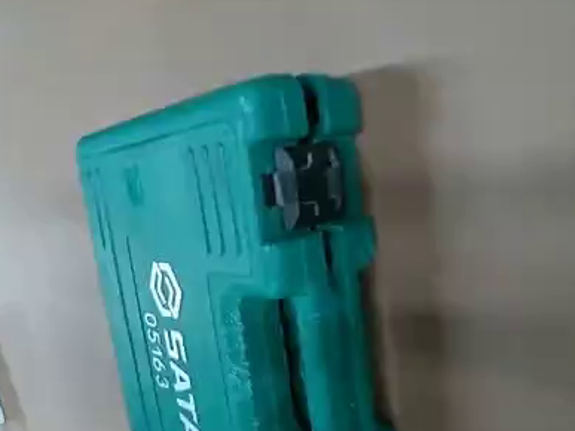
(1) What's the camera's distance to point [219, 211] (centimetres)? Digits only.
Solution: 33.3
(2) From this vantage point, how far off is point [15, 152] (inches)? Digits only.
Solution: 30.4
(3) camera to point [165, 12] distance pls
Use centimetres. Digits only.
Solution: 48.1
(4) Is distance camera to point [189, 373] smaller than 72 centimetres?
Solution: yes
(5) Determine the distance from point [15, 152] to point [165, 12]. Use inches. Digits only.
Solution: 15.9
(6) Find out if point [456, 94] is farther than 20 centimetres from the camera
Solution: yes
